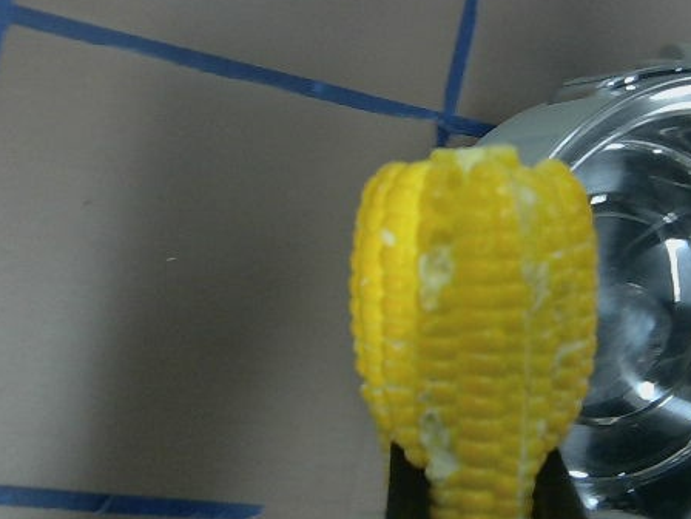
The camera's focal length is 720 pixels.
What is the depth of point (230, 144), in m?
0.392
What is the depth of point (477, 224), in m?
0.144
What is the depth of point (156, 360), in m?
0.383
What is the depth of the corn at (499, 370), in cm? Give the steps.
Actual size ≈ 5.1 cm
Opposite edges: (357, 370), (591, 370)
Size in pixels = 591 - 357 = 234 px
Distance = focal length * actual size / size in pixels = 720 * 5.1 / 234 = 15.7 cm
